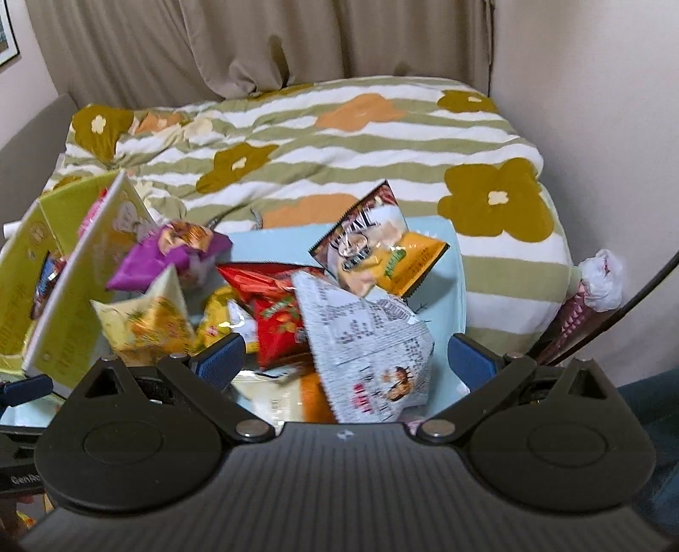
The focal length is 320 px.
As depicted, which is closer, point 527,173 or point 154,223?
point 154,223

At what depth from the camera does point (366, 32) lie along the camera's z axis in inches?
41.89

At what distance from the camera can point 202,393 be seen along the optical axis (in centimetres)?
7.0

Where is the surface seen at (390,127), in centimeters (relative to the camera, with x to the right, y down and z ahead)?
(13.5, -39.2, 84.5)

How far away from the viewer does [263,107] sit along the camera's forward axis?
1.025m

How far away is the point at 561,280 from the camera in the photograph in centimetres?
52.1

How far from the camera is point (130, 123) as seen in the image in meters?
0.986

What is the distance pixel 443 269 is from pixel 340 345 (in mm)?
186

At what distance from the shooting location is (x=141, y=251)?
290 millimetres

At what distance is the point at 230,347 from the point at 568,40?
101.8 cm

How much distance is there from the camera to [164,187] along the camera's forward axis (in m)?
0.820

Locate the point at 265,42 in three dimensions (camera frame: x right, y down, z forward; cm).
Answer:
(-31.5, -89.8, 102.8)

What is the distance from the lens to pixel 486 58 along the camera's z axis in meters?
1.042

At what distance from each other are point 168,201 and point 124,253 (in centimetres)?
48.8

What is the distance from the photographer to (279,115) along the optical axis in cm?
98.0

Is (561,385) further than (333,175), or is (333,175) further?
(333,175)

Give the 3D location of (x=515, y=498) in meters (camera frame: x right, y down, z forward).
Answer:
(0.028, 0.038, 0.035)

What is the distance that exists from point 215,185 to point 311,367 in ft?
2.369

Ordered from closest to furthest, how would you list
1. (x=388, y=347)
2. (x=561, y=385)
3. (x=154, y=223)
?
(x=561, y=385) < (x=388, y=347) < (x=154, y=223)

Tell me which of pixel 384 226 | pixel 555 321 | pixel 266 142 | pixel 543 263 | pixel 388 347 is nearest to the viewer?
pixel 388 347

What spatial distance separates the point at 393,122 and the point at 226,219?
0.549m

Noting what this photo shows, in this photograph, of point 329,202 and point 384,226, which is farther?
point 329,202

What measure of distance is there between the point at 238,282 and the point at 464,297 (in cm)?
20.6
